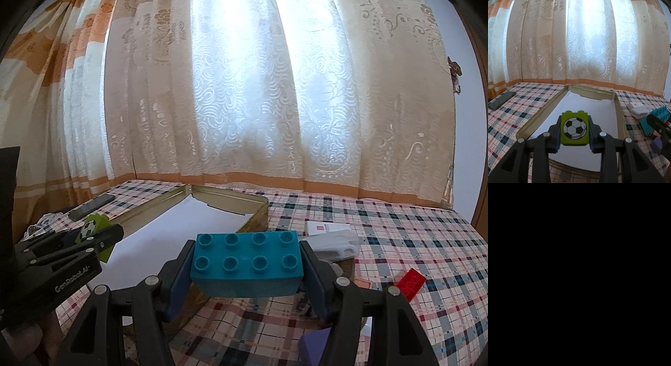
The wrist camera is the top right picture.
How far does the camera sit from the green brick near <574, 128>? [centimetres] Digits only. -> 8.7
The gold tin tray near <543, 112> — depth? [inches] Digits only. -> 7.9
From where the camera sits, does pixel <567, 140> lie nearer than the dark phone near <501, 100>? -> yes
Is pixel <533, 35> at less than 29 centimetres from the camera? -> no
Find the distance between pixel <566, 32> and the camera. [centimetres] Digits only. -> 35.5
